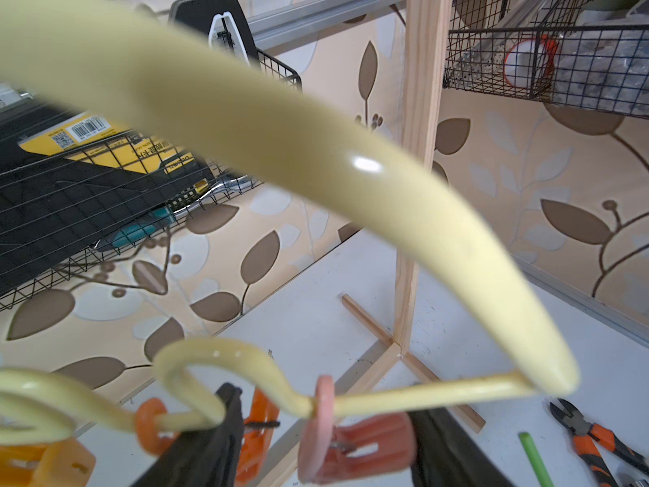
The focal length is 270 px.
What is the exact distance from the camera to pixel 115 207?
0.208m

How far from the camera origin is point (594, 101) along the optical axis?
0.858ft

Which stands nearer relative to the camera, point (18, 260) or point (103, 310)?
point (18, 260)

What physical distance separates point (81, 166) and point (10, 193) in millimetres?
39

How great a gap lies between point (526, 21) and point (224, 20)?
313 millimetres

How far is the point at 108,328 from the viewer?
425mm

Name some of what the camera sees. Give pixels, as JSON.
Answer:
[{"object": "pink peg", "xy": [356, 450]}]

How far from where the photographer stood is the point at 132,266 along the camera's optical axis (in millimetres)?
403

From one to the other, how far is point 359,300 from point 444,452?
18.56 inches

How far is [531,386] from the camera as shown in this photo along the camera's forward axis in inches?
2.84

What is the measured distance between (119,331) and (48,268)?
0.944ft

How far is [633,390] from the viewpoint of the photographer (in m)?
0.363

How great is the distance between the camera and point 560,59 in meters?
0.261

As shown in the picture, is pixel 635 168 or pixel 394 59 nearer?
pixel 635 168

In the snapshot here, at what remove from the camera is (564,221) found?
0.487 m

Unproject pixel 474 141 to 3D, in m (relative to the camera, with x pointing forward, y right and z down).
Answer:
(0.553, 0.306, -0.194)

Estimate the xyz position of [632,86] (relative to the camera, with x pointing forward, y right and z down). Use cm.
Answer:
(23.5, 26.7, -12.8)
